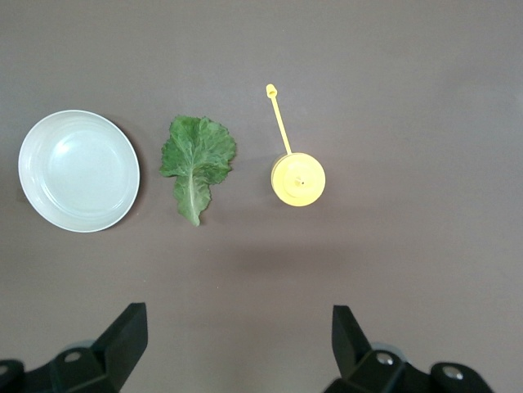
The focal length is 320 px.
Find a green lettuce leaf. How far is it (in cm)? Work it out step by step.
Location: (198, 151)
Edges: (173, 194), (215, 122)
Size in the image = √((215 - 173)² + (194 - 122)²) = 83 px
True size ≈ 13.7 cm
Depth = focal length × true size / size in the image = 320 × 13.7 / 83 = 52.8 cm
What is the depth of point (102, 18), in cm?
50.0
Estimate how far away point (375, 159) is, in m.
0.52
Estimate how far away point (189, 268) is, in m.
0.55
